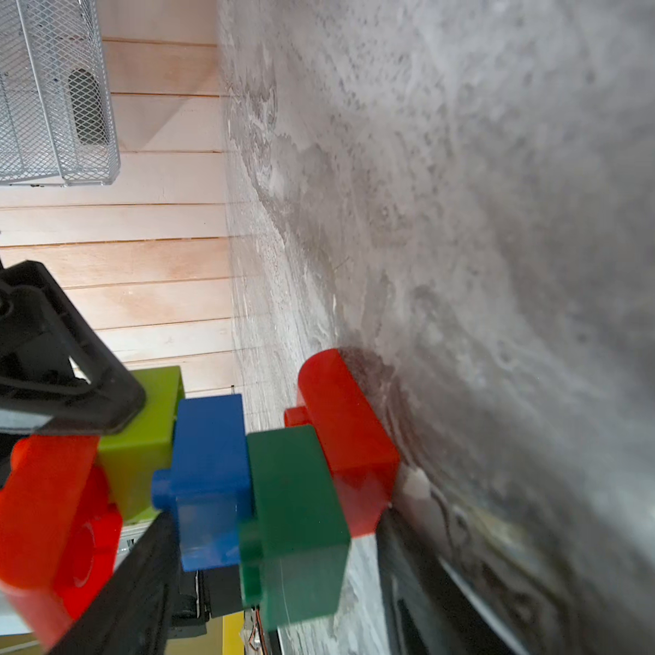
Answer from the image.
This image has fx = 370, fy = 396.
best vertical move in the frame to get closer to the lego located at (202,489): up
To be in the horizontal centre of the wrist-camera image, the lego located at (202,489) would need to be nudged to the right.
